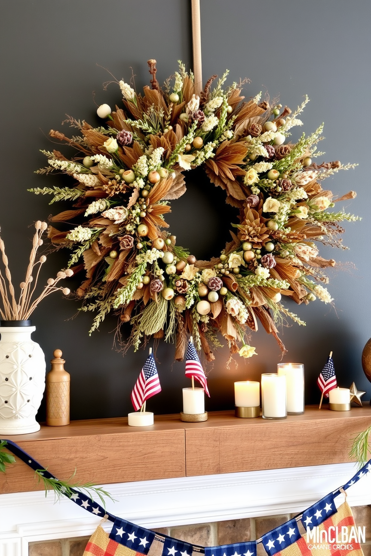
How broad is the green rosemary sprig seen at column 58, row 193, in meters?
Answer: 0.03 metres.
Check whether the width of the wooden bottle with lid is under 0.1 metres. (Y/N)
Answer: Y.
Real size comparison: the flag wooden stick seen at column 322, row 396 versus the wooden bottle with lid. Which is bigger?
Answer: The wooden bottle with lid.
Width of the small american flag seen at column 146, row 383 greater than 0.089 metres? (Y/N)
Answer: N.
What is the distance between the small american flag seen at column 146, row 383 and the wooden bottle with lid seen at column 57, row 392, measured point to point, in meters?
Answer: 0.19 metres.
Quick question, how long is the green rosemary sprig seen at column 58, row 193, in meters?
Answer: 0.12 metres.
How long do you think the white pillar candle seen at column 294, row 385 is, in meters?
Answer: 0.11 metres.
